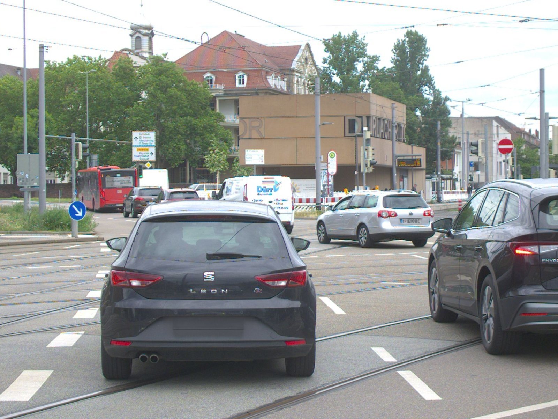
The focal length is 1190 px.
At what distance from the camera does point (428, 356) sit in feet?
36.3

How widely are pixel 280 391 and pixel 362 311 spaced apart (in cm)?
586

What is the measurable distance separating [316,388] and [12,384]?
2.42m

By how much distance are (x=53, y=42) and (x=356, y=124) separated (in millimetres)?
35014

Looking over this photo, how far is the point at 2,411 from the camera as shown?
835 centimetres

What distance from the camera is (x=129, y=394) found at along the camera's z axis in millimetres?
9114

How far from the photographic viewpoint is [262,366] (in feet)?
28.8

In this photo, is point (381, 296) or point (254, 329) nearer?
point (254, 329)

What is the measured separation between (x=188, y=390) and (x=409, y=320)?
5380 millimetres

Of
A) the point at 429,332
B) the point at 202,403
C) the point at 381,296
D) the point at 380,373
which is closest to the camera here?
the point at 202,403

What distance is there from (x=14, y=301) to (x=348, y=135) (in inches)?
2505

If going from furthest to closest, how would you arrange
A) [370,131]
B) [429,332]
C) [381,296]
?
[370,131], [381,296], [429,332]

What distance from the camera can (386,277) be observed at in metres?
20.4

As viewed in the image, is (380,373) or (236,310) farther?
(380,373)

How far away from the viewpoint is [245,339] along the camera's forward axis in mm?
8775

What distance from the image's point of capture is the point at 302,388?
9238 mm

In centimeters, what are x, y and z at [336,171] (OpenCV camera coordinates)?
(336, -220, 6972)

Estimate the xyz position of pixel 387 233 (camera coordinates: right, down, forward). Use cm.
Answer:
(276, 59, 3031)

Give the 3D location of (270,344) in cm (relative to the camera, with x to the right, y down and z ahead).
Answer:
(-6, 98, 873)

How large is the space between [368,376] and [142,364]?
6.04 feet

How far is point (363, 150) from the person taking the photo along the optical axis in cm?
7883

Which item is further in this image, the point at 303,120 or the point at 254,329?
the point at 303,120

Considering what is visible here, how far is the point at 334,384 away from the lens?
949cm
